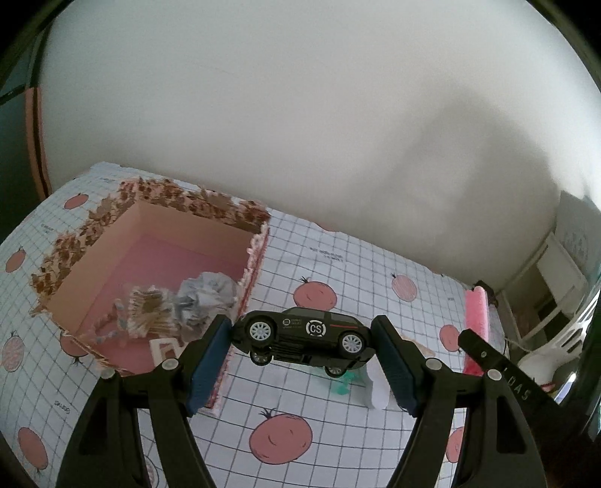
Question: Depth estimate for point (331, 160), please.
(A) 16.8 cm
(B) 46.0 cm
(C) 27.8 cm
Answer: (B)

Question: Depth estimate for point (348, 89), please.
(A) 35.4 cm
(B) 19.1 cm
Answer: (A)

Question: Depth estimate for point (261, 118), please.
(A) 25.5 cm
(B) 15.3 cm
(C) 42.3 cm
Answer: (C)

Question: Depth estimate for point (422, 239), please.
(A) 53.1 cm
(B) 121.0 cm
(C) 182.5 cm
(D) 80.2 cm
Answer: (A)

